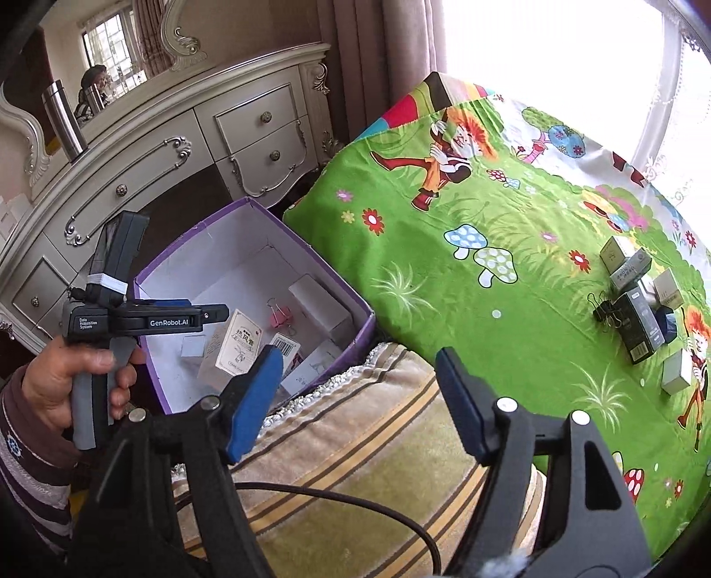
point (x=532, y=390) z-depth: 7.9 inches
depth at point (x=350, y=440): 5.6 inches
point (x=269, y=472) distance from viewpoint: 4.8 inches
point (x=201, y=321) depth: 8.2 inches
